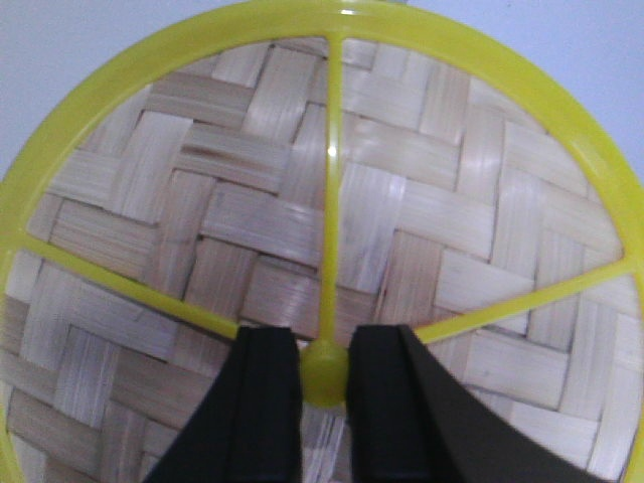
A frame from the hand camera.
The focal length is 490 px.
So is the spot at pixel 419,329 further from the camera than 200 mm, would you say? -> No.
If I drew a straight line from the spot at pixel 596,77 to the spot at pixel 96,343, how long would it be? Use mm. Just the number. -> 396
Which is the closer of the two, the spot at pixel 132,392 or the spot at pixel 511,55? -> spot at pixel 132,392
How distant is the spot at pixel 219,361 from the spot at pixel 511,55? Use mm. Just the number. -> 117
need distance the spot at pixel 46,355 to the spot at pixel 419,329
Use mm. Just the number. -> 96
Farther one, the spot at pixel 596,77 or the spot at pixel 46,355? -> spot at pixel 596,77
